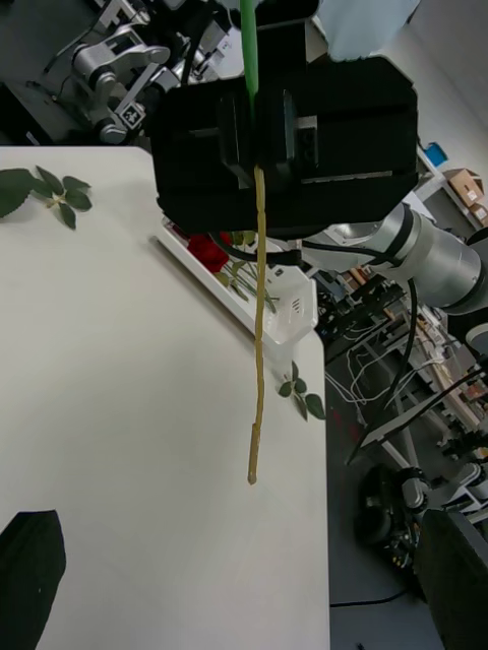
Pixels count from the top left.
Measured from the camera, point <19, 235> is 19.1 inches away.
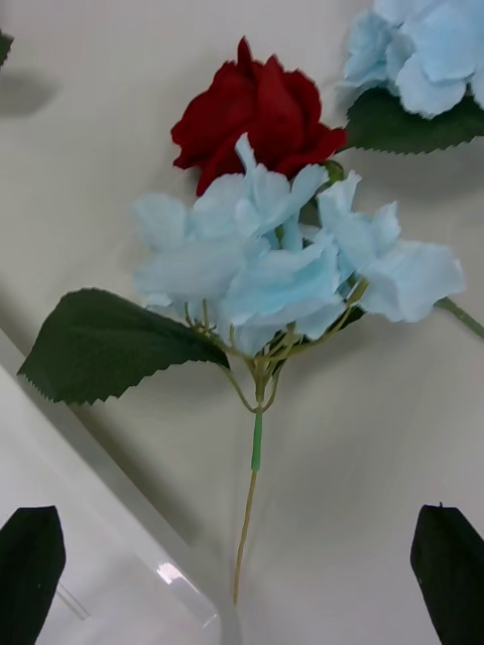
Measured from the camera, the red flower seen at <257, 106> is 7.3 inches away.
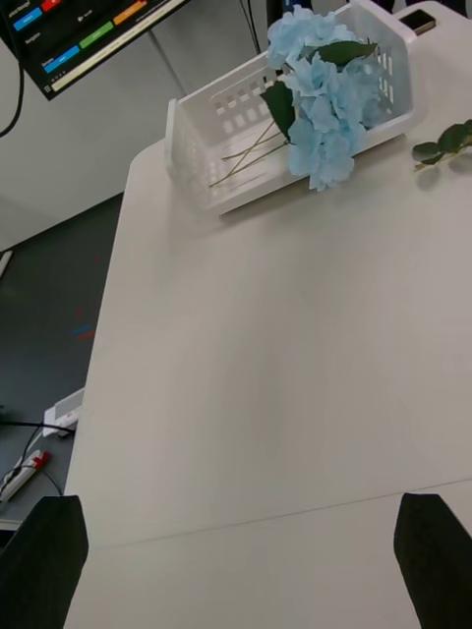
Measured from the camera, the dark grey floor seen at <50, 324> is 85.3 inches away.
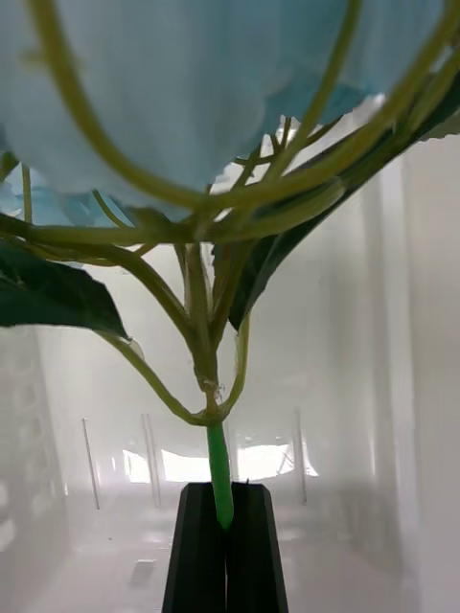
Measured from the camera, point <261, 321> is 10.0 inches away.
